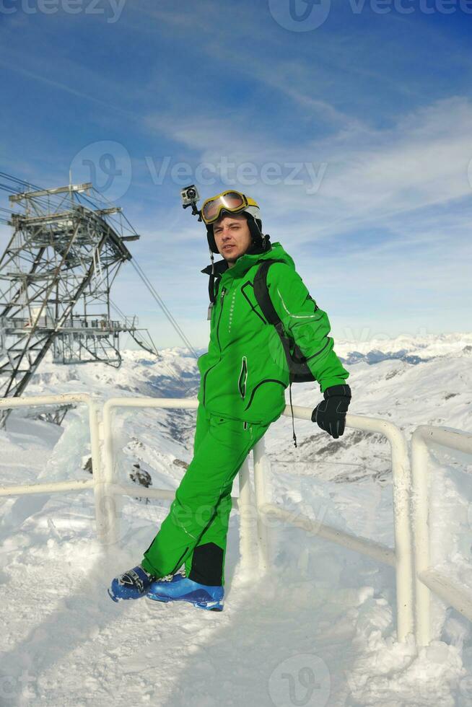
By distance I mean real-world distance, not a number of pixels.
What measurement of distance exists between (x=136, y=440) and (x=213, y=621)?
2578 cm

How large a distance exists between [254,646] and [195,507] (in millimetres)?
729

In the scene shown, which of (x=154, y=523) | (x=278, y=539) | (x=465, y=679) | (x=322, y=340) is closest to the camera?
(x=465, y=679)

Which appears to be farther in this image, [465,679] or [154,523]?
[154,523]

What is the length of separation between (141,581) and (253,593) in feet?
2.14

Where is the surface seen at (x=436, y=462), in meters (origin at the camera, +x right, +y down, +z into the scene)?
(0.88, 0.48, 2.07)

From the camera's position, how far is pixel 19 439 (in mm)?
14016

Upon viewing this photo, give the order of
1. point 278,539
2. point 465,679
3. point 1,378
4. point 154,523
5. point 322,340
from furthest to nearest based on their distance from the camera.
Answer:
1. point 1,378
2. point 154,523
3. point 278,539
4. point 322,340
5. point 465,679

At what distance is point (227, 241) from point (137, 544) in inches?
86.3

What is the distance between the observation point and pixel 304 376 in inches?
97.7

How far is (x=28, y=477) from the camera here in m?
8.32

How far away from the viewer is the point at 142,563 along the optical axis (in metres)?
2.75

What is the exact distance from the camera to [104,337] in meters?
18.9

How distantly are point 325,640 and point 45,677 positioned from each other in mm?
1284

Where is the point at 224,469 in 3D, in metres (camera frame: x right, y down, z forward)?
(-0.06, 0.64, 2.63)

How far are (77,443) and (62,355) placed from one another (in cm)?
803

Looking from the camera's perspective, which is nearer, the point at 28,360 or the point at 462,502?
the point at 462,502

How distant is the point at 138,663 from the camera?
2.19 metres

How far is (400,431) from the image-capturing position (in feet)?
6.77

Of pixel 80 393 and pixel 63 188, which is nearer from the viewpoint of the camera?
pixel 80 393

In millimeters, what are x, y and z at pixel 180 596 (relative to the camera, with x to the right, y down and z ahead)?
(-307, 1357, 2635)

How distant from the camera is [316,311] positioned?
7.98 feet

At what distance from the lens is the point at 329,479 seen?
29141 millimetres
